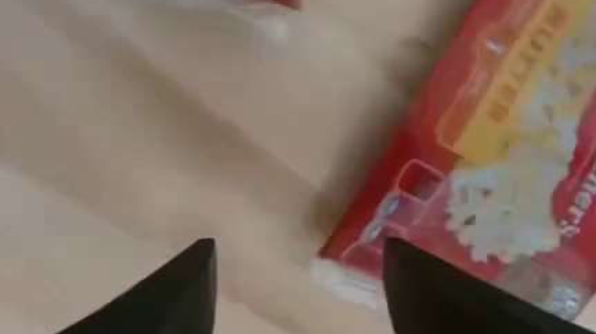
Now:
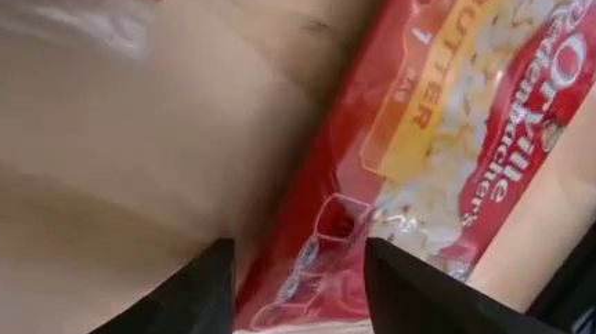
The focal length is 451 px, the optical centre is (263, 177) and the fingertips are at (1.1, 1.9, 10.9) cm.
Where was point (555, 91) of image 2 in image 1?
out of view
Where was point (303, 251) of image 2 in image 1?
[385, 201]
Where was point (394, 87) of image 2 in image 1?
[468, 84]
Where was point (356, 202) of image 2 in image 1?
[433, 170]
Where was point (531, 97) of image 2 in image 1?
out of view
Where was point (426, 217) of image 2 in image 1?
[511, 208]
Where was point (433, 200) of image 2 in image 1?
[517, 193]
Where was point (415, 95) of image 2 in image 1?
[489, 93]
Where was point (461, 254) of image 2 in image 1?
[566, 269]
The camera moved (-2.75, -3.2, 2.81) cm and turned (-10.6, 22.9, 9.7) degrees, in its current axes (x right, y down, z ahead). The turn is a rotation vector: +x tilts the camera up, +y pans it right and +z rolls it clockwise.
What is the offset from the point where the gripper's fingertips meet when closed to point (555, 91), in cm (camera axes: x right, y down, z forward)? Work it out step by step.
In image 1: out of view, so can't triangulate
Estimated depth ≈ 13.3 cm
Right of the camera = (x − centre x) × depth ÷ focal length = (555 − 263) × 13.3 ÷ 451 = 8.6 cm
Down from the camera = (y − centre y) × depth ÷ focal length = (91 − 177) × 13.3 ÷ 451 = -2.5 cm
From the fingertips = (right, down, depth) − fingertips = (8.6, -2.5, 13.3) − (1.1, 1.9, 10.9) = (7.5, -4.4, 2.4) cm
Between the fingers? no
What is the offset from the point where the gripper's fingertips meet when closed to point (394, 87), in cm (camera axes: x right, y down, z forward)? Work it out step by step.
In image 1: (468, 84)
Lens distortion: small
With the camera's turn undone = (468, 84) rotated by (10.6, -22.9, -9.7) degrees = (257, -14)
Parallax in x = 257 − 394 = -137 px
Pixels from centre = 257 − 263 = -6 px
Depth = (focal length × move right − pixels from centre × move ahead) ÷ parallax = (451 × (-2.75) − (-6) × 2.81) ÷ (-137) = (-1240.25 − (-16.86)) ÷ (-137) = -1223.39 ÷ (-137) = 8.9 cm
Right of the camera = (x − centre x) × depth ÷ focal length = (394 − 263) × 8.9 ÷ 451 = 2.6 cm
Down from the camera = (y − centre y) × depth ÷ focal length = (87 − 177) × 8.9 ÷ 451 = -1.8 cm
From the fingertips = (right, down, depth) − fingertips = (2.6, -1.8, 8.9) − (1.1, 1.9, 10.9) = (1.5, -3.7, -2.0) cm
Between the fingers? no
